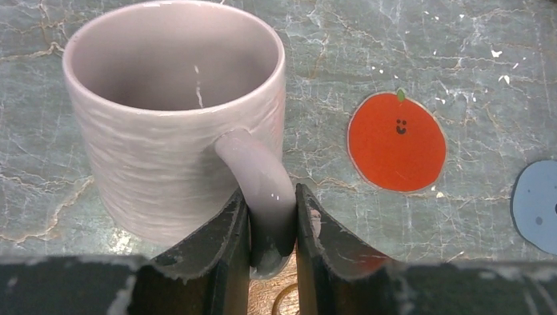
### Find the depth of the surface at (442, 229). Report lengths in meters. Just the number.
0.276

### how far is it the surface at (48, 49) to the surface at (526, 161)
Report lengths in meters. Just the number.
0.388

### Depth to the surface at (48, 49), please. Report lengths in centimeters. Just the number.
22.8

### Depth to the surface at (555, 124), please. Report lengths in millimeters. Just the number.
314

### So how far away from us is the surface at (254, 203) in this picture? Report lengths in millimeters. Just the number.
114

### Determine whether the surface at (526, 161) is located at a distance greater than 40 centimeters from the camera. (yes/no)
no

